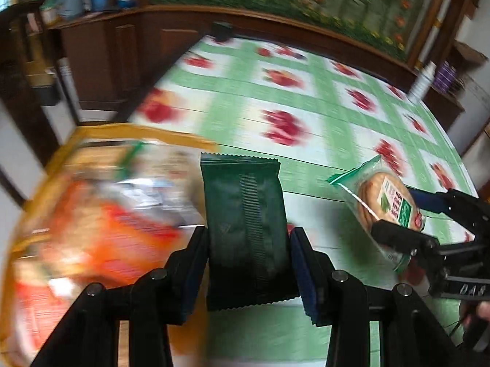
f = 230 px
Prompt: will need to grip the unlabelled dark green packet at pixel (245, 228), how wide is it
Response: About 4.4 centimetres.

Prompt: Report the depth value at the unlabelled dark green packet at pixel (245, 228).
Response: 12.4 centimetres.

